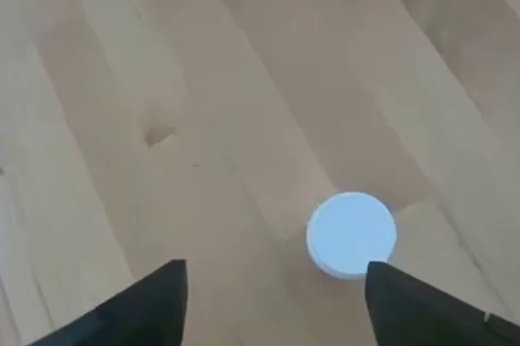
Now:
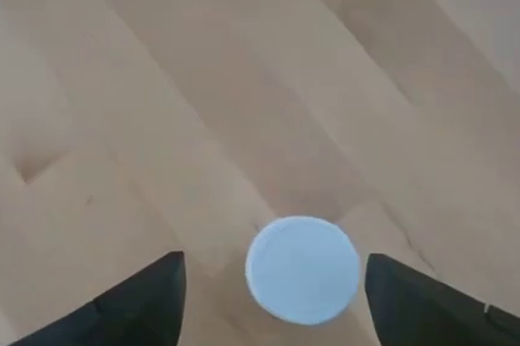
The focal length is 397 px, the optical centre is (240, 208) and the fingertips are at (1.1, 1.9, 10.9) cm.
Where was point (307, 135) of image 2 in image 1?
[379, 134]
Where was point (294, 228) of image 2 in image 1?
[348, 201]
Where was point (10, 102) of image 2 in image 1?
[145, 84]
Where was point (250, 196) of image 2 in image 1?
[321, 181]
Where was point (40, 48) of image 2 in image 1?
[173, 43]
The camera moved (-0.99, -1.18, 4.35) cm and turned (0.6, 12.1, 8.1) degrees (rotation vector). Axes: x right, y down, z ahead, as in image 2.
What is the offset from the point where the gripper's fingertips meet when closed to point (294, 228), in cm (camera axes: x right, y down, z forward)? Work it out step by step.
In image 1: (348, 201)
Lens distortion: small
Without the rotation = (348, 201) rotated by (-0.6, -12.1, -8.1) degrees = (260, 196)
Disparity in x = 260 - 294 = -34 px
Pixels from centre = 260 - 240 = 20 px
Depth = (focal length × move right - pixels from centre × move ahead) / disparity = (397 × (-0.99) - 20 × 4.35) / (-34) = (-393.03 - 87) / (-34) = -480.03 / (-34) = 14.1 cm
Right of the camera = (x - centre x) × depth / focal length = (294 - 240) × 14.1 / 397 = 1.9 cm
Down from the camera = (y - centre y) × depth / focal length = (228 - 208) × 14.1 / 397 = 0.7 cm
Offset = (right, down, depth) - fingertips = (1.9, 0.7, 14.1) - (1.1, 1.9, 10.9) = (0.8, -1.2, 3.2) cm
Is that point where the fingertips would close? no
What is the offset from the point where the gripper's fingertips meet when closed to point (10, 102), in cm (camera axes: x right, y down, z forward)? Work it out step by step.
In image 1: (145, 84)
Lens distortion: small
Without the rotation = (145, 84) rotated by (-0.6, -12.1, -8.1) degrees = (33, 100)
Disparity in x = 33 - 10 = 23 px
Pixels from centre = 33 - 240 = -207 px
Depth = (focal length × move right - pixels from centre × move ahead) / disparity = (397 × (-0.99) - (-207) × 4.35) / 23 = (-393.03 - (-900.45)) / 23 = 507.42 / 23 = 22.1 cm
Right of the camera ≈ -13.0 cm
Down from the camera ≈ -5.9 cm
Offset = (right, down, depth) - fingertips = (-13.0, -5.9, 22.1) - (1.1, 1.9, 10.9) = (-14.1, -7.8, 11.2) cm
Is that point where the fingertips would close? no
